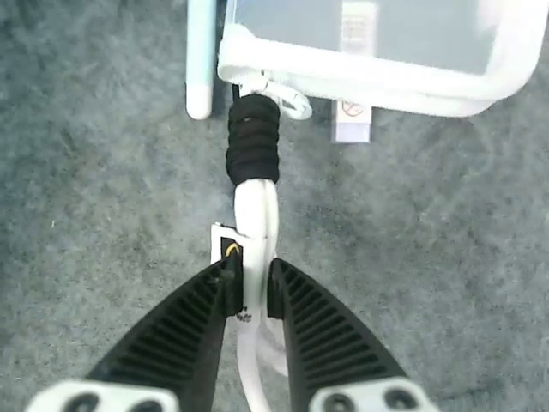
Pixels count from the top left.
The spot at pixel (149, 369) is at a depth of 8.4 cm.
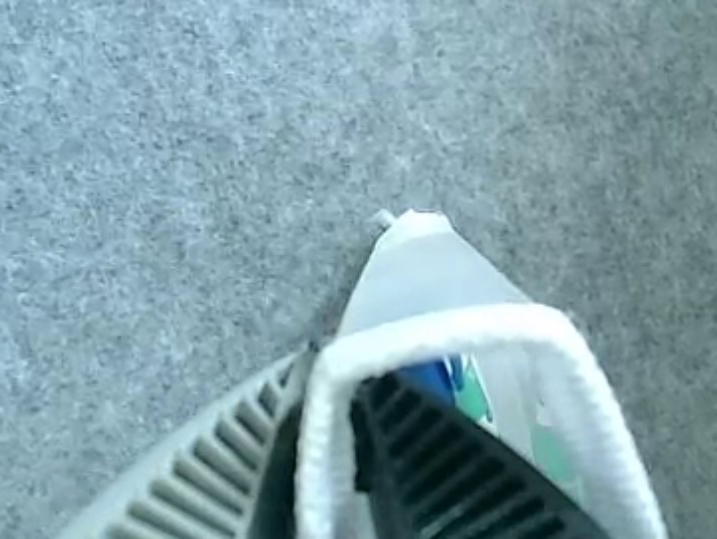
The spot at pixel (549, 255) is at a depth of 30.2 cm.
